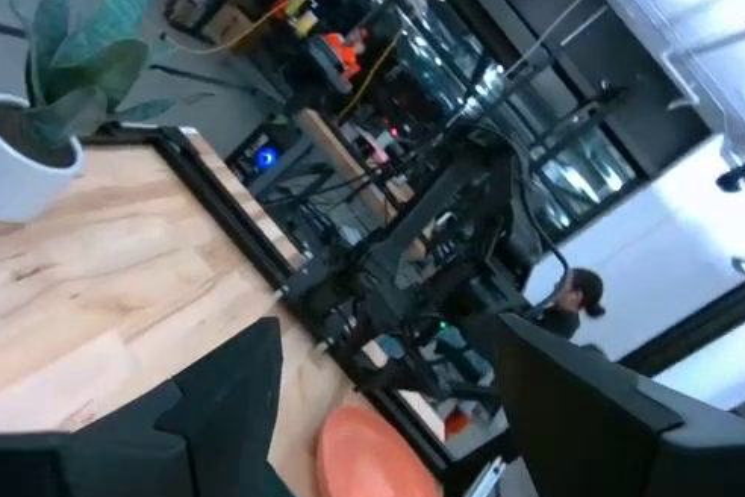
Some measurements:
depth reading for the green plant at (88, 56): 373 mm.
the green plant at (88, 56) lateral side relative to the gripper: Left.
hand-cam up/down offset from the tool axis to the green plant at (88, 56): Up by 68 mm.
